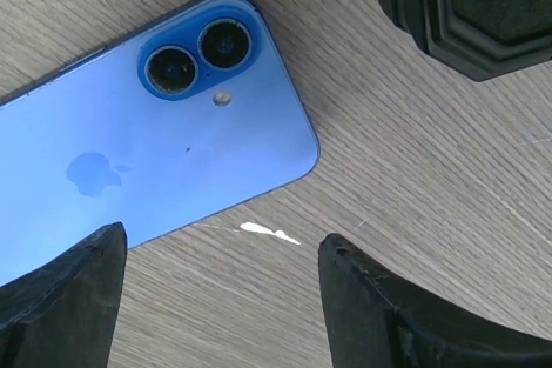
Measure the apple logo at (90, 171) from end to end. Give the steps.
Real size ≈ 1.5 cm
Opposite edges: (78, 156), (104, 189)
Size in the image = √((104 - 78)² + (189 - 156)²) = 42 px
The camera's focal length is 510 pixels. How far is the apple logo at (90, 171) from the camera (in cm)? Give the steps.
Distance = focal length · real size / size in the image = 510 · 1.5 / 42 = 18.2 cm
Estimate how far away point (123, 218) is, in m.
0.189
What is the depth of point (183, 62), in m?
0.153
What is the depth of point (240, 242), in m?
0.209
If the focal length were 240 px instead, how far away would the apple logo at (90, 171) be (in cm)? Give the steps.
Distance = focal length · real size / size in the image = 240 · 1.5 / 42 = 8.6 cm
